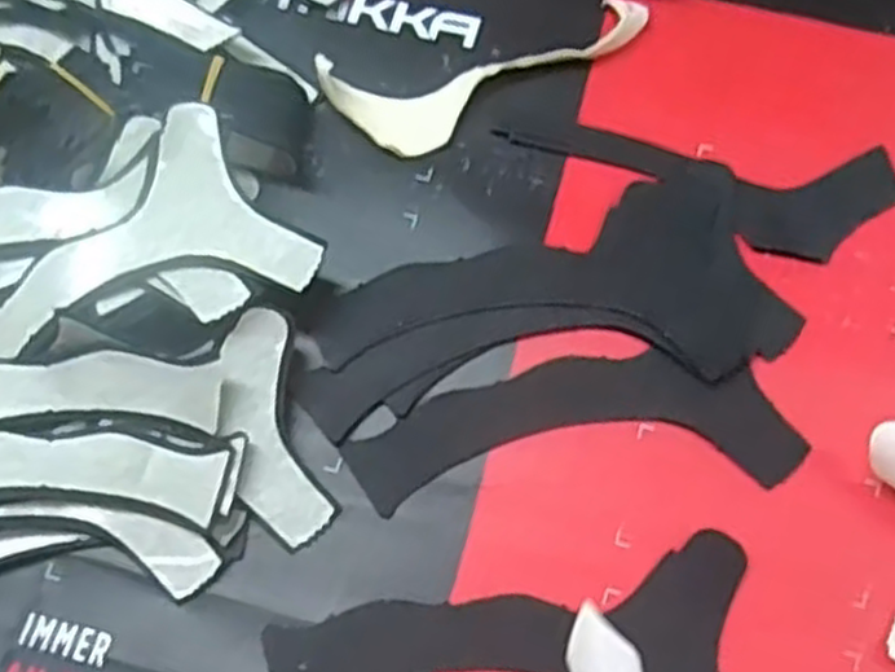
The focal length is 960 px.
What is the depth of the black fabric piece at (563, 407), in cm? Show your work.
Edges: (342, 450), (785, 418)
Physical span ≈ 18.8 cm
Span in pixels = sqrt((785 - 342)^2 + (450 - 418)^2) = 444 px
Distance from the camera = focal length * physical span / span in pixels = 960 * 18.8 / 444 = 40.6 cm
